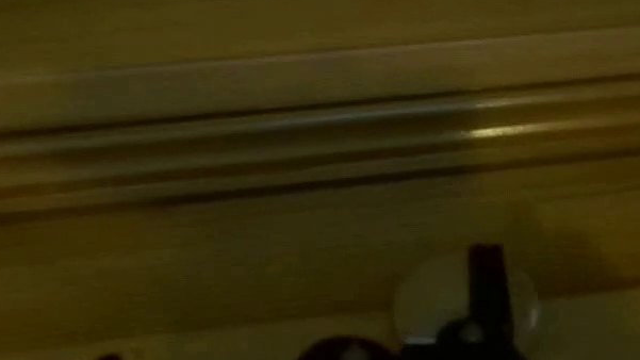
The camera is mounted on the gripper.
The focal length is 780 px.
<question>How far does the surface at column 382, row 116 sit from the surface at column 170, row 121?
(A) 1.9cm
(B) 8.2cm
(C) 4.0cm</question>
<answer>(B)</answer>
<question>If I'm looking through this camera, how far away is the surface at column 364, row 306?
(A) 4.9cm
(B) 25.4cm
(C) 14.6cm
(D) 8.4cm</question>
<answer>(B)</answer>
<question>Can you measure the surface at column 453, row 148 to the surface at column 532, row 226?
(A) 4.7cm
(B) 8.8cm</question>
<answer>(A)</answer>
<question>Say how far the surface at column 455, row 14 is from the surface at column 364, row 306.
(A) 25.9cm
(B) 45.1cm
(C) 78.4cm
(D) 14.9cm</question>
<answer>(D)</answer>
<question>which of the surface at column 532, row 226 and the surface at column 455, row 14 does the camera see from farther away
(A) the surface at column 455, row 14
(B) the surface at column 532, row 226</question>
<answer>(A)</answer>
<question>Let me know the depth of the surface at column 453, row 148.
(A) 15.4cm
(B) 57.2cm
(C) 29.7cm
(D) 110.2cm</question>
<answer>(C)</answer>
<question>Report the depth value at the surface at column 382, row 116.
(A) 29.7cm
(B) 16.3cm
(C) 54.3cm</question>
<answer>(A)</answer>
